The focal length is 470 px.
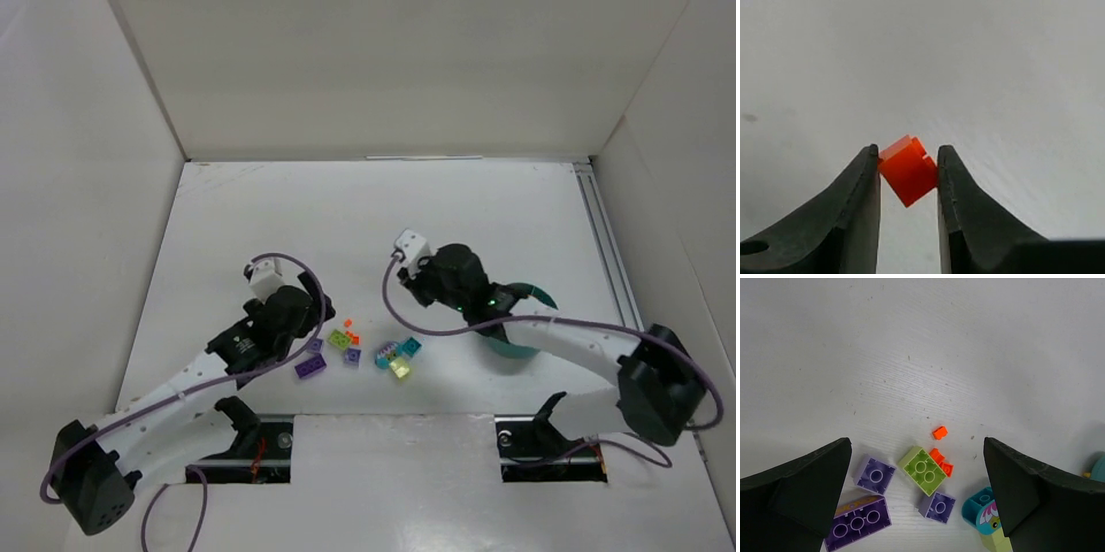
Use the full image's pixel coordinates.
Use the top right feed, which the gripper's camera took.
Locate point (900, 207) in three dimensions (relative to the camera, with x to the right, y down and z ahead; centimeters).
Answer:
(-1.3, 4.0, 27.6)

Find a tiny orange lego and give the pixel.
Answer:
(908,172)

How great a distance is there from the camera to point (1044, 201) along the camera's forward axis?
0.958ft

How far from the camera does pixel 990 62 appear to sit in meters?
0.295

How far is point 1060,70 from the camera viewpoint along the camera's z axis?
0.303 meters

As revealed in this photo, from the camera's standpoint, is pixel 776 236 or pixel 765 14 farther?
pixel 765 14

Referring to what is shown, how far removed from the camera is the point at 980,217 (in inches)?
3.56

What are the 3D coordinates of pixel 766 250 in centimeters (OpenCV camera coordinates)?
(-2.4, 1.7, 7.3)

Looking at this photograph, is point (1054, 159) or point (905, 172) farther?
point (1054, 159)

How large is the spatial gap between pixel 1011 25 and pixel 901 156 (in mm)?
189

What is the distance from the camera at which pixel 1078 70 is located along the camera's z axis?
0.305 metres

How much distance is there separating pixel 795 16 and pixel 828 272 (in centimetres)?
22.8

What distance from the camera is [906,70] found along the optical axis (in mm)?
284

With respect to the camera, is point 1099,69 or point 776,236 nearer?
point 776,236

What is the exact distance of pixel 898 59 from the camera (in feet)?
0.930

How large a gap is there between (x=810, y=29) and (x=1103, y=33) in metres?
0.192

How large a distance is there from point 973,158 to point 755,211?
0.127m

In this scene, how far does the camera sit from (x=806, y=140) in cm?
26.9
